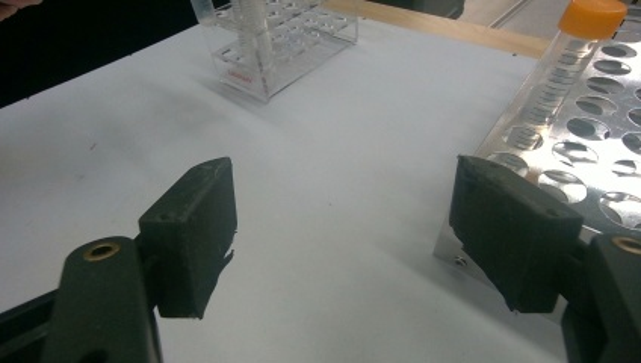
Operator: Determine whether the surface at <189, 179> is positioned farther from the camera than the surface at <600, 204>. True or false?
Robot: false
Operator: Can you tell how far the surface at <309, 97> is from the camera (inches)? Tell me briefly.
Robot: The camera is 13.1 inches from the surface at <309, 97>.
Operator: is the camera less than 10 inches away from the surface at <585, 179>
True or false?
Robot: true
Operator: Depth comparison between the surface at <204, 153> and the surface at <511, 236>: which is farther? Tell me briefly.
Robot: That would be the surface at <204, 153>.
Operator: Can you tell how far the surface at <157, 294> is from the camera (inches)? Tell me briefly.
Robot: About 2.9 inches.
